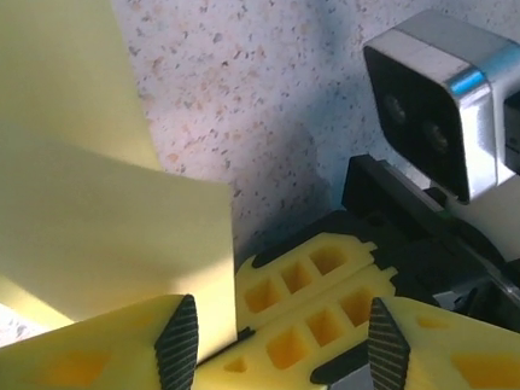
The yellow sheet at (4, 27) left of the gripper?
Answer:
Yes
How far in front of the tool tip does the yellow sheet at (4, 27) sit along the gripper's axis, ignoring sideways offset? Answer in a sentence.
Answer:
Measured along the approach axis, the fingertips are short of the yellow sheet at (4, 27) by 0.02 meters.
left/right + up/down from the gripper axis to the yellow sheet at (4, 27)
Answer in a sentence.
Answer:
In the gripper frame, pointing the fingers straight at the yellow sheet at (4, 27) calls for a shift of 0.05 meters to the left and 0.05 meters up.
